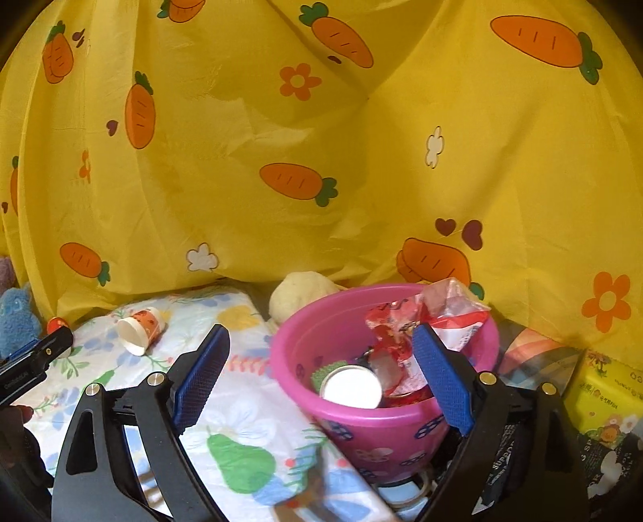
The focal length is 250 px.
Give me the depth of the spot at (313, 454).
182 mm
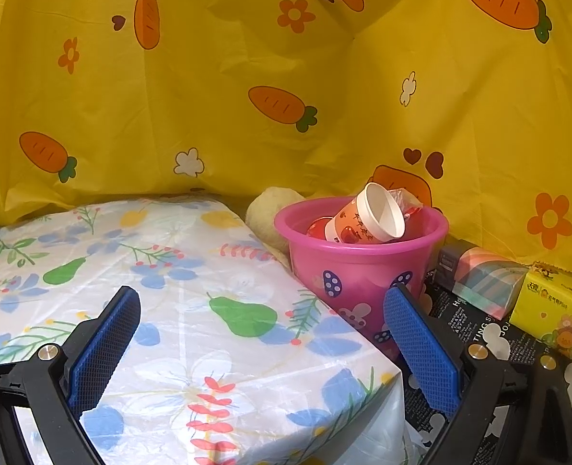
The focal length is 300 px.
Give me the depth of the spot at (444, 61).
404 mm
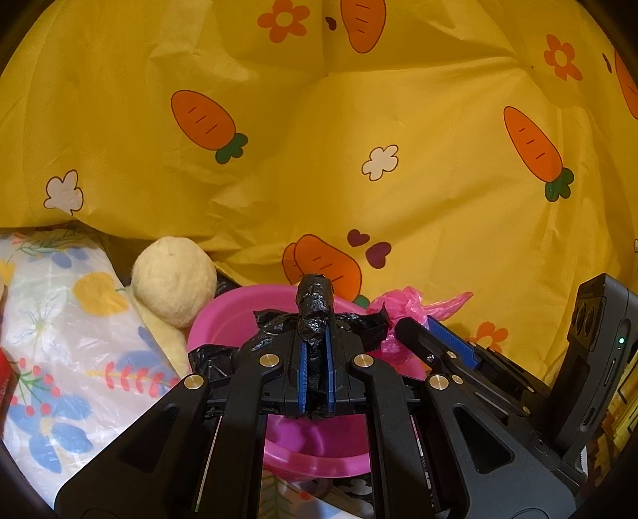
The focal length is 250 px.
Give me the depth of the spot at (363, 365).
75 mm
